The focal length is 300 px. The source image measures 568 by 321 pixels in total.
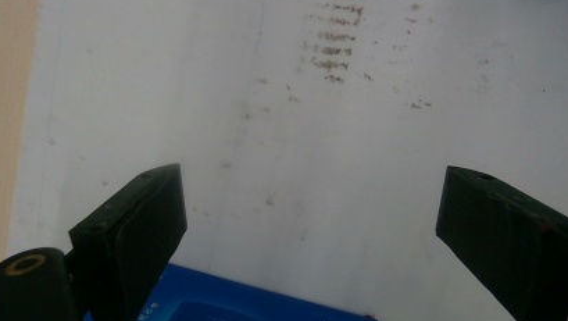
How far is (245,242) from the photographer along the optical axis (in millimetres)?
269

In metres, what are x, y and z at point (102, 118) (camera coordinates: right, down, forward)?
(-0.165, -0.038, 0.270)

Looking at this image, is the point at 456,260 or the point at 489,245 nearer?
the point at 489,245

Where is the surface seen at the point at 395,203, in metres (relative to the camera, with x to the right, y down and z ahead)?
(0.092, 0.036, 0.251)

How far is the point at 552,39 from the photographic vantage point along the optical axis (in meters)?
0.23

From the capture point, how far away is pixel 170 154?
267 millimetres

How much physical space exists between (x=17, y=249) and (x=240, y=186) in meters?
0.24

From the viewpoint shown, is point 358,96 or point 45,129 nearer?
point 358,96

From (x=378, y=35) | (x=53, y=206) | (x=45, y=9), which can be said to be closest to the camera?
(x=378, y=35)

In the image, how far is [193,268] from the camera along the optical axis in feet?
0.91

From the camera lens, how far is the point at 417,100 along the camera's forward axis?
9.45 inches

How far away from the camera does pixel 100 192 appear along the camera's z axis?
279mm

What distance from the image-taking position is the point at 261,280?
0.890 feet

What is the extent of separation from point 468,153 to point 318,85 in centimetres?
13.2

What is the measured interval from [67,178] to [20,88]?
94mm

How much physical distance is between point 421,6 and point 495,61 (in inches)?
2.79

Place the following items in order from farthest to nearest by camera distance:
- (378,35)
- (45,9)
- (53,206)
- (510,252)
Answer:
1. (53,206)
2. (45,9)
3. (378,35)
4. (510,252)

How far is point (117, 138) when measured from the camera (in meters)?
0.27

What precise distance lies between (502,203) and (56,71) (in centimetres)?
33.8

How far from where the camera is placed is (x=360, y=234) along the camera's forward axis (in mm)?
257

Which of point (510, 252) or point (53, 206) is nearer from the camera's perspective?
point (510, 252)

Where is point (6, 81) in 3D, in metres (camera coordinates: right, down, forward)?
(-0.259, -0.074, 0.276)

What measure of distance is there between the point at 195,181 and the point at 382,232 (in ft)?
0.55
